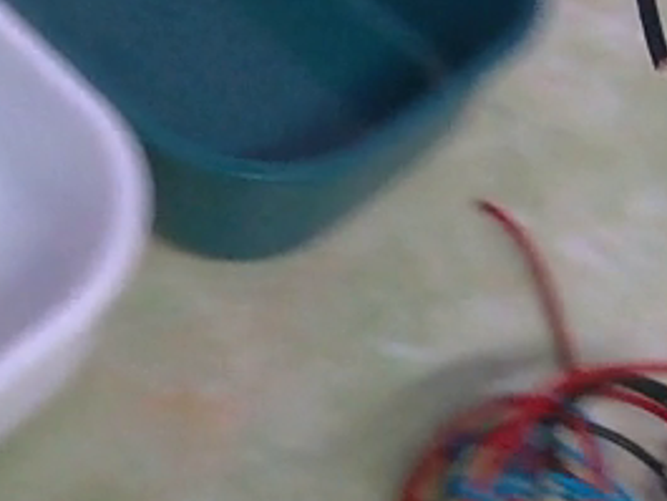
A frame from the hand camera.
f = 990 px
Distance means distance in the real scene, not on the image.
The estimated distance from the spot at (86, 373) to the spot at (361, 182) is 9.9 cm.
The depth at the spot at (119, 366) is 29.3 cm.
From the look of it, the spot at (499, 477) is 28.3 cm from the camera.
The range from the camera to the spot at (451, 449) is 29.7 cm.
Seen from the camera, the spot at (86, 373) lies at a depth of 28.9 cm.
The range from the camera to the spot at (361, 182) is 29.8 cm.
